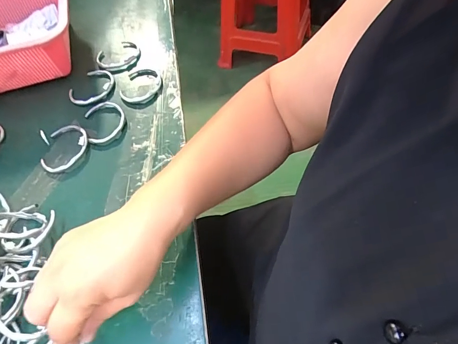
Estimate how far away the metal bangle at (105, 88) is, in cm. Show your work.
Opposite edges: (75, 105), (110, 72)
Physical span ≈ 6.7 cm
Span in pixels = √((110 - 75)² + (105 - 72)²) = 48 px
Focal length ≈ 330 px
Distance = focal length · physical span / span in pixels = 330 · 6.7 / 48 = 46.1 cm
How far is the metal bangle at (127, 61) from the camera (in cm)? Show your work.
Opposite edges: (98, 66), (140, 49)
Physical span ≈ 6.9 cm
Span in pixels = √((140 - 98)² + (66 - 49)²) = 45 px
Distance = focal length · physical span / span in pixels = 330 · 6.9 / 45 = 50.6 cm
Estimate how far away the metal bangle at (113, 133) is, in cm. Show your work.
Opposite edges: (105, 101), (105, 144)
Physical span ≈ 5.7 cm
Span in pixels = 144 - 101 = 43 px
Distance = focal length · physical span / span in pixels = 330 · 5.7 / 43 = 43.7 cm
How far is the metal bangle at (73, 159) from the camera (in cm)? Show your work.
Opposite edges: (76, 124), (55, 173)
Physical span ≈ 6.6 cm
Span in pixels = √((76 - 55)² + (173 - 124)²) = 53 px
Distance = focal length · physical span / span in pixels = 330 · 6.6 / 53 = 41.1 cm
